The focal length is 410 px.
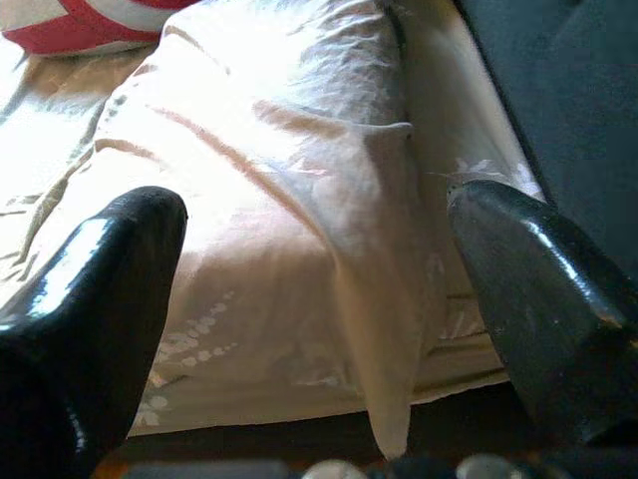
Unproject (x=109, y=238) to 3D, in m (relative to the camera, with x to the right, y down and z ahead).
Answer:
(-0.034, 0.001, 0.065)

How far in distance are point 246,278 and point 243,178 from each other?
9.4cm

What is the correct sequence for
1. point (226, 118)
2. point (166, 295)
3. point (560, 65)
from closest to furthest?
point (166, 295), point (560, 65), point (226, 118)

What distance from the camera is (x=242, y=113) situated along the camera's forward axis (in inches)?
16.15

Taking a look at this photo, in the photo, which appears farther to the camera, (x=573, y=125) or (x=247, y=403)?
(x=247, y=403)

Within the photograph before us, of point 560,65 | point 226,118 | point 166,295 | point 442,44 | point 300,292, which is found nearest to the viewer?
point 166,295

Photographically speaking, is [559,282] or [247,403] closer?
[559,282]

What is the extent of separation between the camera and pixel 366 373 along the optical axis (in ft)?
1.000

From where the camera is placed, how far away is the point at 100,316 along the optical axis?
0.059 m

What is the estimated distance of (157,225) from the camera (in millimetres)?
78

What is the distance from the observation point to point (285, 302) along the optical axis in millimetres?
303

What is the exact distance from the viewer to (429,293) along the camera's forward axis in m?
0.323

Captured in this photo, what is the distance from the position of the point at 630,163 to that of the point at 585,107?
0.069 m

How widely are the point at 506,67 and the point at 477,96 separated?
70mm

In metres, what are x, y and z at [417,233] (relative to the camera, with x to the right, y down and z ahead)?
(0.082, 0.000, 0.336)

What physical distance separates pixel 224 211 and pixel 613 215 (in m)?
0.296

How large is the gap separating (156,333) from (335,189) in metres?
0.233

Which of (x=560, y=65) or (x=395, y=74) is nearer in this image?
(x=560, y=65)

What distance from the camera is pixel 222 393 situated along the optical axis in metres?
0.414

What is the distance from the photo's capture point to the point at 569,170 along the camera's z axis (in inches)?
13.75

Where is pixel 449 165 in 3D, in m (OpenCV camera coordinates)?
(0.153, -0.080, 0.471)

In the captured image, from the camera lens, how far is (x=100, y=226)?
0.067 m

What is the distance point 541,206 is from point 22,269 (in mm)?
637
